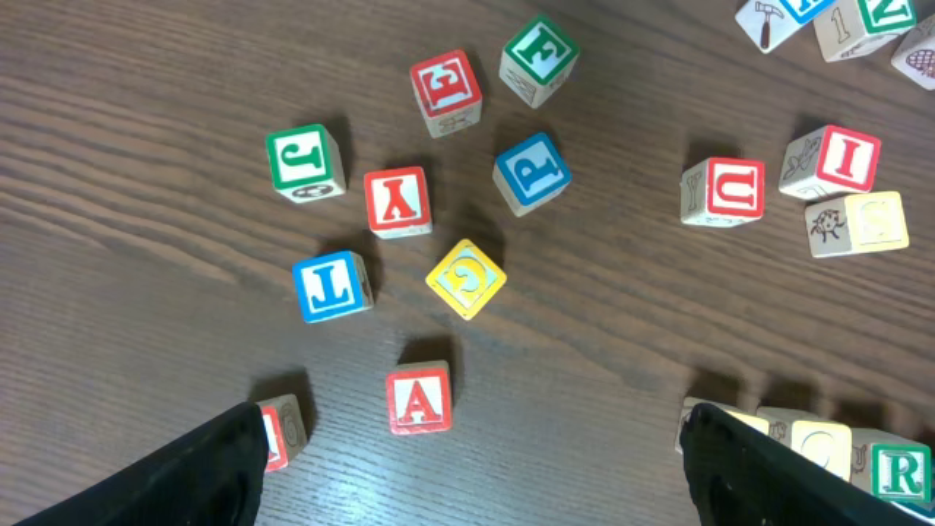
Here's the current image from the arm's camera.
How far is the block at pixel (541, 51) from where the picture was taken? Answer: Its depth is about 245 millimetres.
How far is the cube at pixel (531, 170) from where the picture was taken? Answer: Its depth is about 240 millimetres.
Which direction, left or right, aligns the end effector with the block at pixel (541, 51)? Answer: Right.
What's the left-right and up-down distance between where the gripper is pointing and the cube at pixel (531, 170)? Answer: Needs 31 millimetres right and 9 millimetres up to point at the cube at pixel (531, 170).
In the gripper's frame, where vertically is the block at pixel (541, 51) compared with the gripper's line of pointing? Answer: Go 63 millimetres up.
